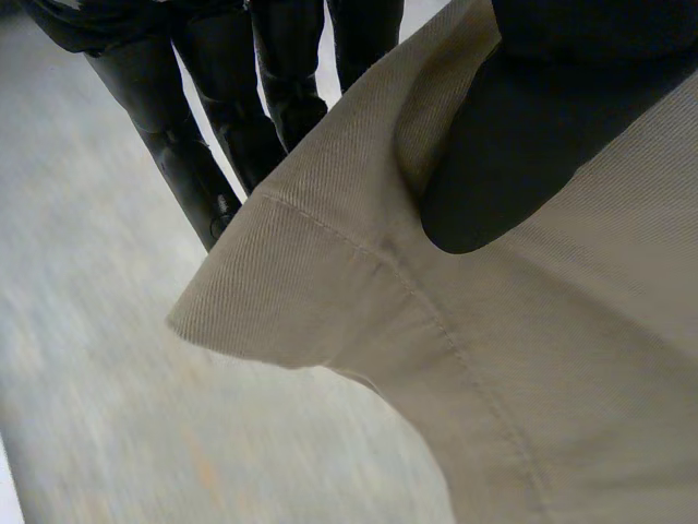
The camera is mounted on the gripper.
(1) For this image, determine the depth of the spot at pixel (63, 326). Give it in centimetres. Leave out the unit.
Solution: 70.2
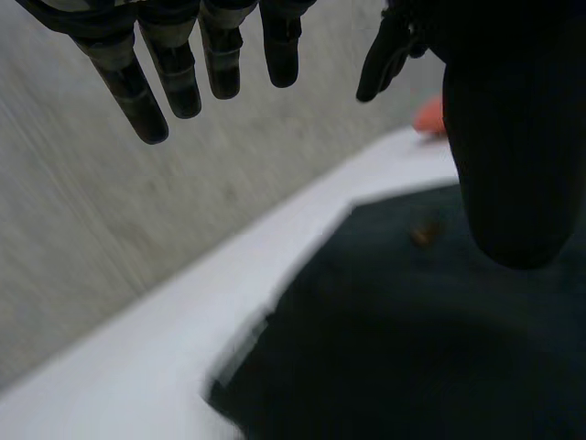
(2) For this image, determine the depth of the spot at pixel (61, 88). Give it in centimetres. Leave out the unit.
Solution: 51.1
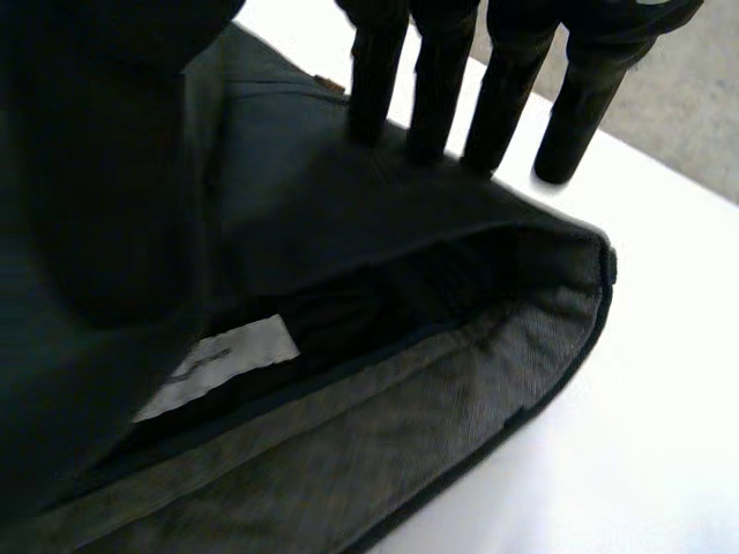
(3) For this image, determine the depth of the spot at pixel (624, 111). Give it in centimetres. Leave out the unit.
Solution: 48.8
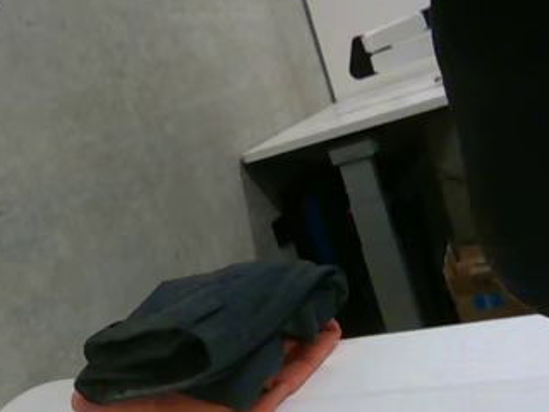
(4) For this image, determine the depth of the dark folded clothes near (211, 330). Give it in centimetres. Leave out the unit.
Solution: 56.9
